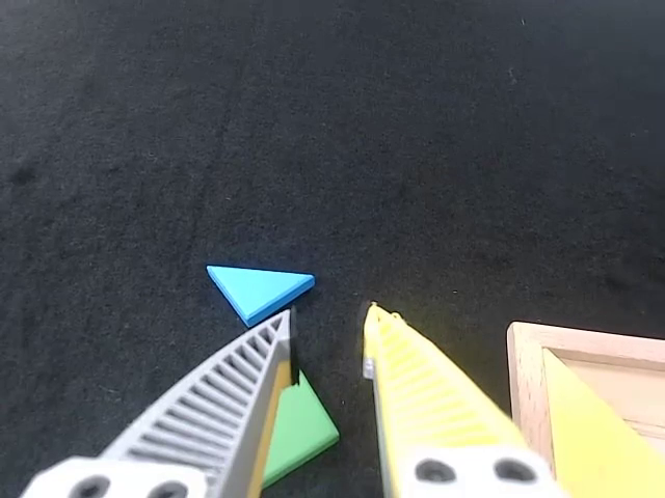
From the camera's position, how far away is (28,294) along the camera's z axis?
0.596 feet

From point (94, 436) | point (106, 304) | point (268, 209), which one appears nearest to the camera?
point (94, 436)

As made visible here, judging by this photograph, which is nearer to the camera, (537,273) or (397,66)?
(537,273)

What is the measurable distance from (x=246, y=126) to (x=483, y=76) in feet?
0.428

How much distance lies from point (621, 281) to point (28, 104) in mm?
294

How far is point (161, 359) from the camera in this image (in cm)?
16.4

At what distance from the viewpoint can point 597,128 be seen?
229mm

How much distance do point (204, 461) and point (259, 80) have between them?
0.221m

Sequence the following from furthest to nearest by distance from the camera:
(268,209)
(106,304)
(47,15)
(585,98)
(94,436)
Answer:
(47,15) → (585,98) → (268,209) → (106,304) → (94,436)

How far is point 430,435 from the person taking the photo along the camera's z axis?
0.090m

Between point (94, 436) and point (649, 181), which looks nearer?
point (94, 436)

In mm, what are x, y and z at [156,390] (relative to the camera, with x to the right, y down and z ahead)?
(-55, 49, 158)

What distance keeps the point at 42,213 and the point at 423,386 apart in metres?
0.182

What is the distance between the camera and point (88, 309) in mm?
177

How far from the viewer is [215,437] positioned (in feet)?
0.288

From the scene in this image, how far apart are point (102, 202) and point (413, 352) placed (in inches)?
6.19

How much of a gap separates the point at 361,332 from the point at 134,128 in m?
0.158

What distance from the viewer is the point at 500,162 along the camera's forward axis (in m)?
0.217

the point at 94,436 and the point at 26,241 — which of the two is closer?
the point at 94,436

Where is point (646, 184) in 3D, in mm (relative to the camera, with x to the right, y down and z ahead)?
(143, -26, 208)

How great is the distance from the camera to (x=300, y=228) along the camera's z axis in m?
0.197

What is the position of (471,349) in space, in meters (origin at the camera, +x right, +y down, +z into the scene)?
(0.052, 0.037, 0.164)

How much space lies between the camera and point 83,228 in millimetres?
201
